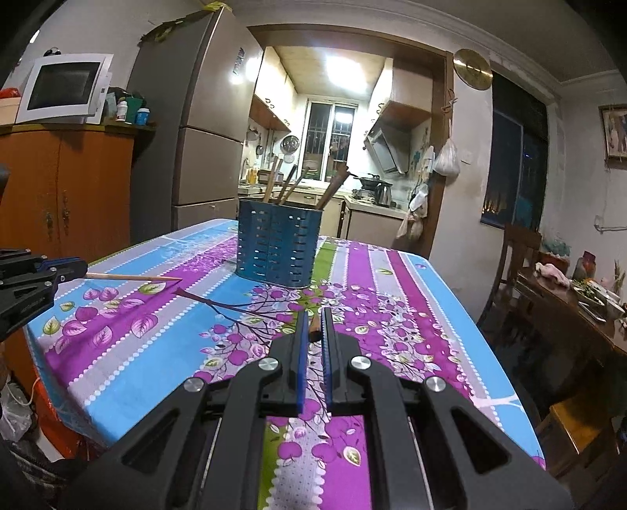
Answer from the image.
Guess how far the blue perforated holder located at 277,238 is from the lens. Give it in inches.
approximately 15.6 in
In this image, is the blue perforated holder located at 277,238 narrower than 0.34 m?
yes
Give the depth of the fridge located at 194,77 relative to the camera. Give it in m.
approximately 0.726 m
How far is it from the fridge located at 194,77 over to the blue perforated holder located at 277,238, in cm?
approximately 95.3 cm
